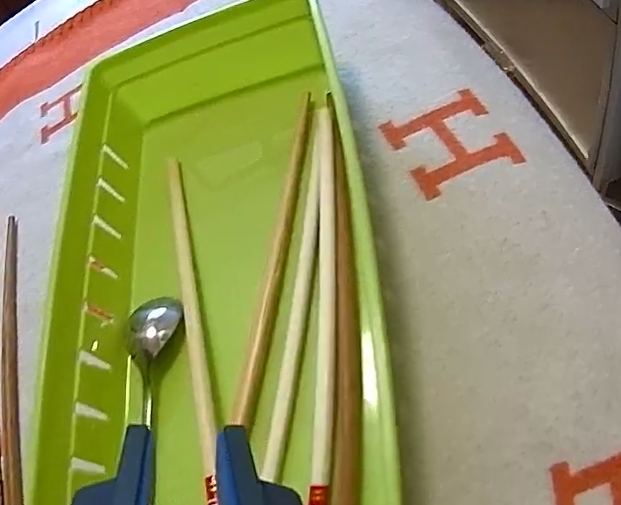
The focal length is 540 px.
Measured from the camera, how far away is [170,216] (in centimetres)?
24.0

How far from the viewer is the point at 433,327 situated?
0.599ft

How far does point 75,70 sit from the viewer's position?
1.096 ft

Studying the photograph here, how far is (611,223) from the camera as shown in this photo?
0.607ft

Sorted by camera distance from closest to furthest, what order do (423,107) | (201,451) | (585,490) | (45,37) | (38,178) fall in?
1. (585,490)
2. (201,451)
3. (423,107)
4. (38,178)
5. (45,37)

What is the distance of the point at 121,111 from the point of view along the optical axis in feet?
0.837

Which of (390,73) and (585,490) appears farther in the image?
(390,73)

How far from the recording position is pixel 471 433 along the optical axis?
16.2 cm

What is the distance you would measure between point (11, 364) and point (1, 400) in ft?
0.062

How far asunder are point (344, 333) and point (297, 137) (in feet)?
0.311

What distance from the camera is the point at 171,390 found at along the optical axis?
0.198 meters

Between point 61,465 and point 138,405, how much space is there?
0.145 feet

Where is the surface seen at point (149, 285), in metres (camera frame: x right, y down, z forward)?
(-0.070, 0.014, 0.224)

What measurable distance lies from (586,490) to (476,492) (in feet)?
0.123

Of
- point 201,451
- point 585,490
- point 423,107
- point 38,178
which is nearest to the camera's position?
point 585,490

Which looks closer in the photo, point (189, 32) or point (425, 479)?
point (425, 479)

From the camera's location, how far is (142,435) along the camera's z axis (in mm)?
106

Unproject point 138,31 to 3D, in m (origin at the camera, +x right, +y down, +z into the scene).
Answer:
(-0.109, -0.154, 0.330)

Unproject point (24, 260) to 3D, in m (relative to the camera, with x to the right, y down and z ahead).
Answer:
(-0.155, 0.003, 0.261)

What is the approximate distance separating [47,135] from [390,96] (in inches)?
8.45

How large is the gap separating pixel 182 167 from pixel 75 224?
0.221ft

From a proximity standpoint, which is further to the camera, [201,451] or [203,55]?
[203,55]

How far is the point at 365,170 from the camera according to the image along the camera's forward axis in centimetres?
22.1
